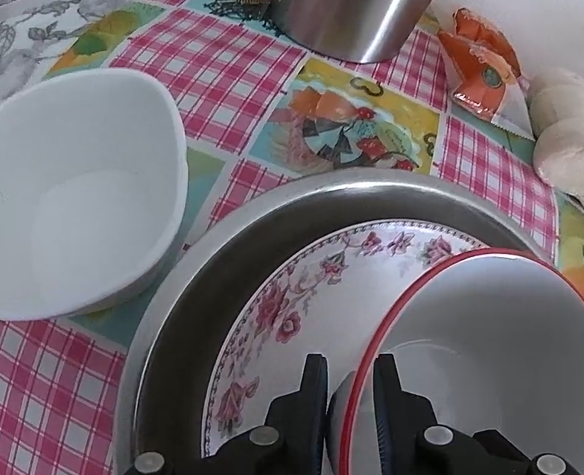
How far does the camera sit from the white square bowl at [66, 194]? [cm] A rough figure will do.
18 cm
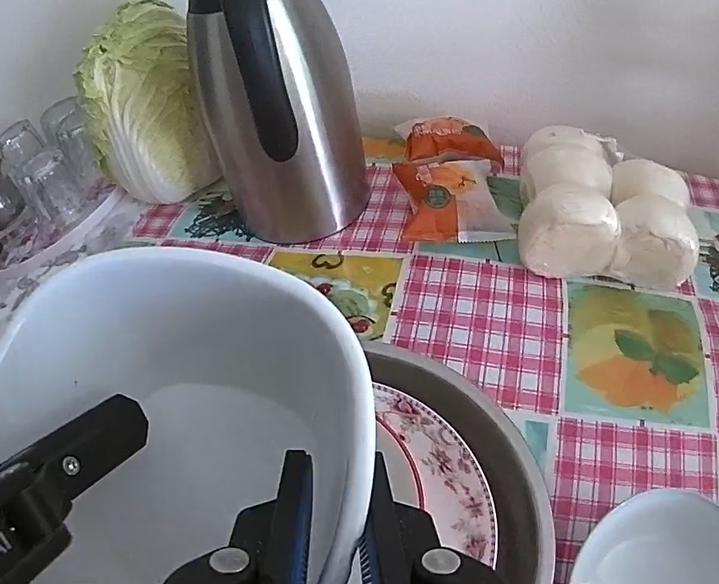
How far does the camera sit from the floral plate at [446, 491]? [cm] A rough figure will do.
24 cm
